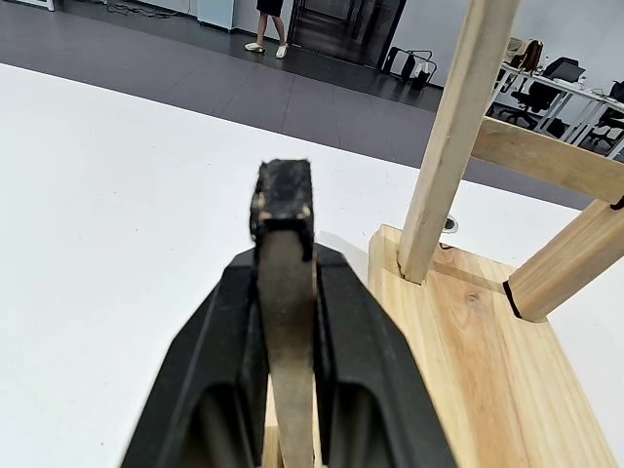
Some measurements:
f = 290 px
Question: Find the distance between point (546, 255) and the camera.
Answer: The depth of point (546, 255) is 0.239 metres.

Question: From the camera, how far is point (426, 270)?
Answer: The camera is separated from point (426, 270) by 0.234 metres.

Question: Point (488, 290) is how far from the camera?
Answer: Seen from the camera, point (488, 290) lies at a depth of 0.258 metres.

